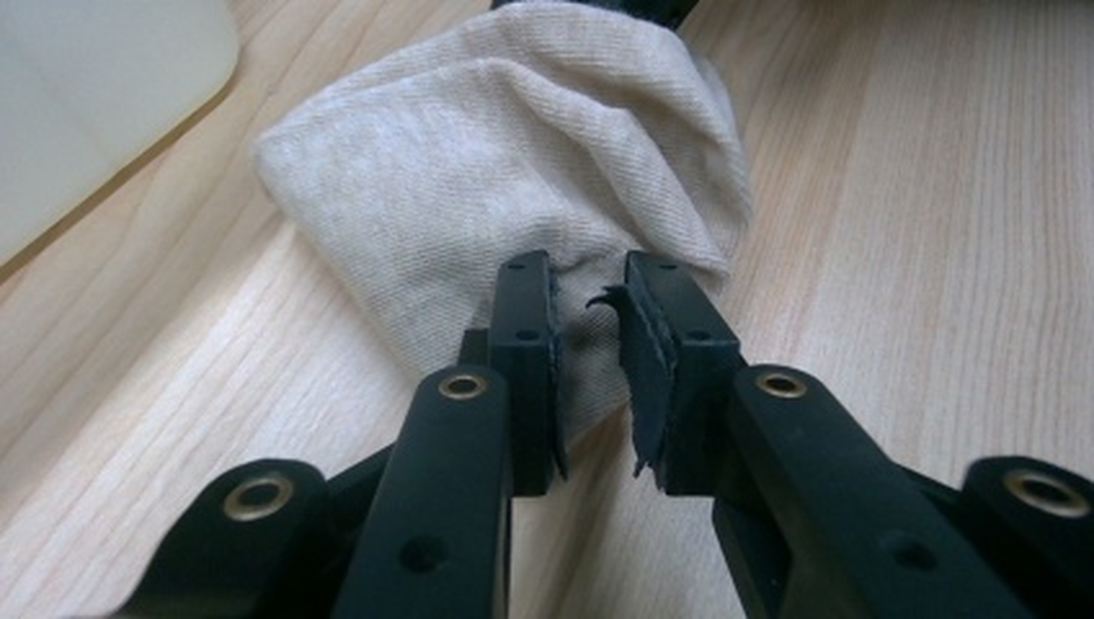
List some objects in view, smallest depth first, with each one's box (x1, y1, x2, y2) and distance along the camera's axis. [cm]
1. black object: [119, 253, 1094, 619], 5.5 cm
2. beige cloth: [255, 3, 751, 438], 10.1 cm
3. white plastic container: [0, 0, 237, 266], 12.0 cm

